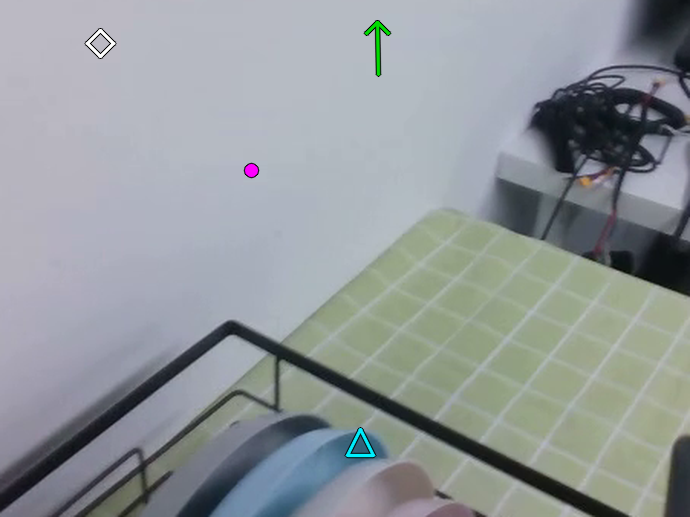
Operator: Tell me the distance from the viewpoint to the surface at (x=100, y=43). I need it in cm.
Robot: approximately 46.4 centimeters
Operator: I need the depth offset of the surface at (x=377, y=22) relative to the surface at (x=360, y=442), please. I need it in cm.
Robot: approximately 23.3 centimeters
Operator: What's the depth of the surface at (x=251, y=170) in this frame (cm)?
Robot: approximately 62.0 centimeters
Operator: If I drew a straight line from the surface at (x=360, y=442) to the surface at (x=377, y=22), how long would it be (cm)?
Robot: approximately 35.4 centimeters
